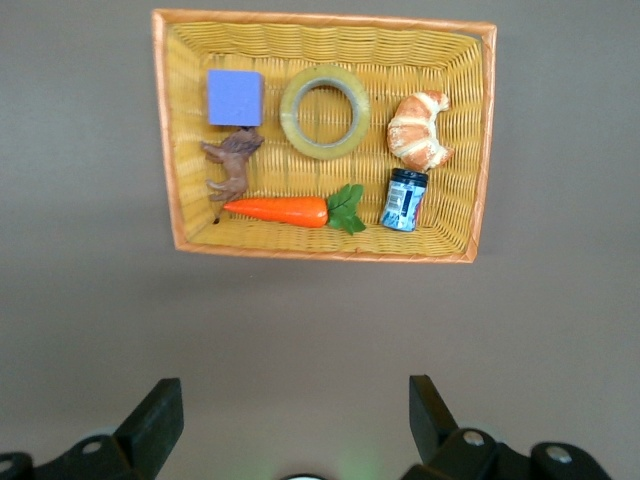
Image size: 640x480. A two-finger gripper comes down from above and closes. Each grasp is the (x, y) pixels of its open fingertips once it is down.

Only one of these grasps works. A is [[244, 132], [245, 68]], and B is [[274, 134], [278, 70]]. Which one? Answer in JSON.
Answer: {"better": "A", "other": "slips"}

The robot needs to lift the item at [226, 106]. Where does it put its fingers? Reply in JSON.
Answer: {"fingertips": [[206, 99], [271, 102]]}

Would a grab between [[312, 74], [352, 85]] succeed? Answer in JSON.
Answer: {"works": false, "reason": "too_narrow"}

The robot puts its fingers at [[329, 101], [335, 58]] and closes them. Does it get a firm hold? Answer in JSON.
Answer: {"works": true}

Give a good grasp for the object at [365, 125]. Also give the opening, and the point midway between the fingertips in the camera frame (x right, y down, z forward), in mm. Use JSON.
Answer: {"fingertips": [[342, 118], [375, 123]], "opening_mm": 45, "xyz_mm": [48, -159, 507]}

